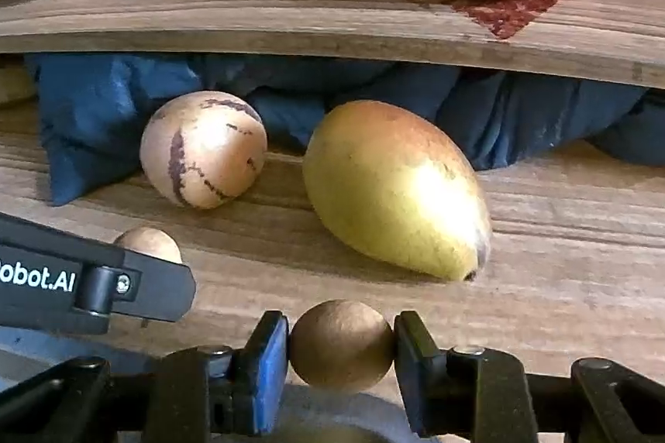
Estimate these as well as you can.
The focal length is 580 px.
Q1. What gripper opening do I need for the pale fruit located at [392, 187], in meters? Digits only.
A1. 0.065

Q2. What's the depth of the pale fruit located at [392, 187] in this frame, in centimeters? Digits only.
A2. 18.1

